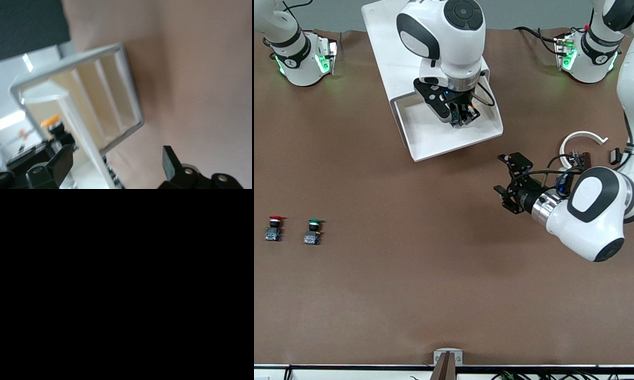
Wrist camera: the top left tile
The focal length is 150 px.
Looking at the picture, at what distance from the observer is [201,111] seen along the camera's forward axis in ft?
1.029

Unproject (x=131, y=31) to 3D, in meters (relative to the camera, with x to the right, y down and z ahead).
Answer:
(0.011, -0.160, 0.379)

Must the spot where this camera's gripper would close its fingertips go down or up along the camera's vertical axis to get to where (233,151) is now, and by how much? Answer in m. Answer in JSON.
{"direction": "down", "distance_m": 0.045}

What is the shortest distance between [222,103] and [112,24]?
0.343 m

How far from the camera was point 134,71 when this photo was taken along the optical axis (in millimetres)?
450

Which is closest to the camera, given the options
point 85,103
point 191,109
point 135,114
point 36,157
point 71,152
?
point 71,152

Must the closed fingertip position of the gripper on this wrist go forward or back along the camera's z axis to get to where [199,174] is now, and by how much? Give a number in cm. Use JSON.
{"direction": "back", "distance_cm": 6.1}

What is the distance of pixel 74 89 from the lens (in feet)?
1.275

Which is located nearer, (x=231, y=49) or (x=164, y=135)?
(x=231, y=49)

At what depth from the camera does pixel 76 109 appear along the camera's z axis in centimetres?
28.3

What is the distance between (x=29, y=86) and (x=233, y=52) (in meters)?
0.379

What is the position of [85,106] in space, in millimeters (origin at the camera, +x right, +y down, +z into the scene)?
(-113, 29, 412)

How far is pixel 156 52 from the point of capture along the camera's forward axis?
0.343 m

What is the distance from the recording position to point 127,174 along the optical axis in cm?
106.8

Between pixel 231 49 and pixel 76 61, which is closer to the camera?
pixel 231 49

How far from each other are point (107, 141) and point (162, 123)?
0.178 meters

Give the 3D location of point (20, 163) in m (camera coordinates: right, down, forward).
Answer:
(-0.188, 0.120, 0.267)

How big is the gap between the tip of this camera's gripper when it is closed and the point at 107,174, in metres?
0.242

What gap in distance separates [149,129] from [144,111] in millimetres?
77

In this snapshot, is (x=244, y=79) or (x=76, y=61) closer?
(x=244, y=79)

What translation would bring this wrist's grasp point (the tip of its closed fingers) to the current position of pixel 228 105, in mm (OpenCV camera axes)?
(185, -46, 97)

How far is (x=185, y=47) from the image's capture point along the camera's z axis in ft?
0.911

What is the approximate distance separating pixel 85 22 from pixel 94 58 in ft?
0.841

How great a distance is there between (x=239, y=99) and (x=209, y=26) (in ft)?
0.410

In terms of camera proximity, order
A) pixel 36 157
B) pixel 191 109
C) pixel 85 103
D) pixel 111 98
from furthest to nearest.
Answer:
pixel 111 98 → pixel 85 103 → pixel 191 109 → pixel 36 157

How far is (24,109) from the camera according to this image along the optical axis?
0.318 meters

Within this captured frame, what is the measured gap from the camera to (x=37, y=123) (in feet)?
1.124
